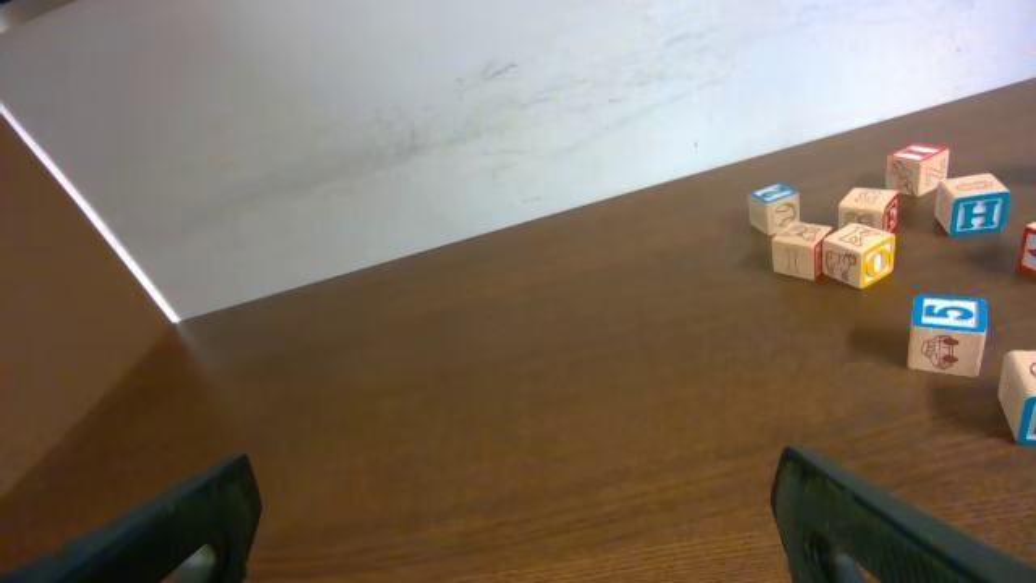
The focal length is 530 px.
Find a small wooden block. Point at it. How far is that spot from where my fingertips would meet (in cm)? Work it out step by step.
Where the fingertips would meet: at (514, 479), depth: about 9.5 cm
Small wooden block: at (951, 316), depth: about 27.6 cm
Ahead = object depth - fingertip depth = 27.6 - 9.5 = 18.1 cm
Right of the fingertips: about 23.0 cm
Down from the fingertips: about -2.1 cm
Total distance = sqrt(ahead^2 + right^2 + down^2) = sqrt(18.1^2 + 23.0^2 + (-2.1)^2) = 29.3 cm
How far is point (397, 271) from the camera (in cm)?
62.5
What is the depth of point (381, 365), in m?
0.462
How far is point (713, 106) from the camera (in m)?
0.559
